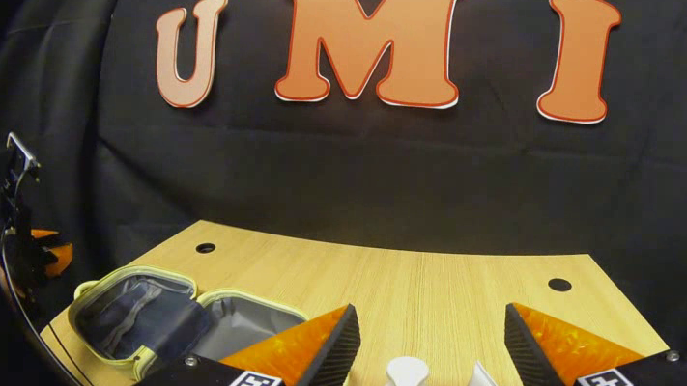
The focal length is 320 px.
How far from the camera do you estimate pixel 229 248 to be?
72.0 cm

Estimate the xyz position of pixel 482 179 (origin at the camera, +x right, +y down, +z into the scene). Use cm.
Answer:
(26.3, -2.7, 55.0)

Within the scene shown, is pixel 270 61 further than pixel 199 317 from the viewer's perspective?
Yes

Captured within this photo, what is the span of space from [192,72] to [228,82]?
0.393 ft

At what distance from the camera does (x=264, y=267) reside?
25.46 inches

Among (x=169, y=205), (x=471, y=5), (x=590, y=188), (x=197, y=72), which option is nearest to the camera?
(x=471, y=5)

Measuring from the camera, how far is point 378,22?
0.469 meters

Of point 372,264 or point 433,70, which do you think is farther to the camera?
point 372,264

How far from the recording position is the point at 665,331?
1.598 ft

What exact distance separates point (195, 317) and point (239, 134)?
43.0cm

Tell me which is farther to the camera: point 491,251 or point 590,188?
point 491,251

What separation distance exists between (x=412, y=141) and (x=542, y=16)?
1.191 feet

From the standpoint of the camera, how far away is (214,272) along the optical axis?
62.3 cm

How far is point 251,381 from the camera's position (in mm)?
79

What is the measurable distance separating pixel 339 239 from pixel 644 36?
83.7cm

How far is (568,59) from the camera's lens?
0.391m

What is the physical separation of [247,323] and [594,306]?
626 mm

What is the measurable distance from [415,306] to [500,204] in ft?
0.936

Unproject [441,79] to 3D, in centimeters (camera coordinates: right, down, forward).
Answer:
(15.9, -22.1, 48.1)

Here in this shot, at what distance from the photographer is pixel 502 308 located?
0.473 metres

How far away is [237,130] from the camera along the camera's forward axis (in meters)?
0.649

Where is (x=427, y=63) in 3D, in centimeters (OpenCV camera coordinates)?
(13.3, -25.2, 47.4)

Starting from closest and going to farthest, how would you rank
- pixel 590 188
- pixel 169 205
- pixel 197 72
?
pixel 590 188 < pixel 197 72 < pixel 169 205
